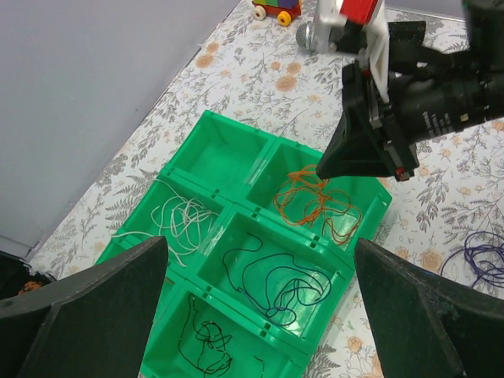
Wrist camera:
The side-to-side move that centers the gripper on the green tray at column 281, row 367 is 23 millimetres right.
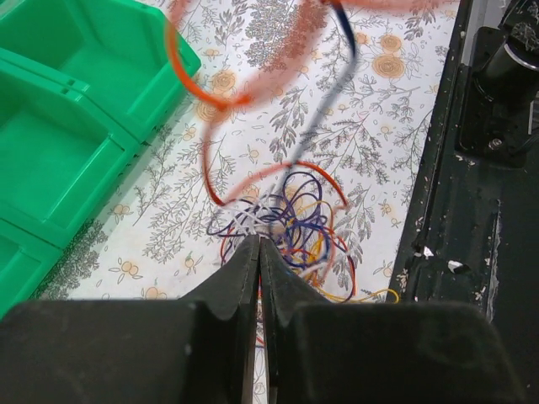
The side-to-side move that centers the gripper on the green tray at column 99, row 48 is 205 millimetres left.
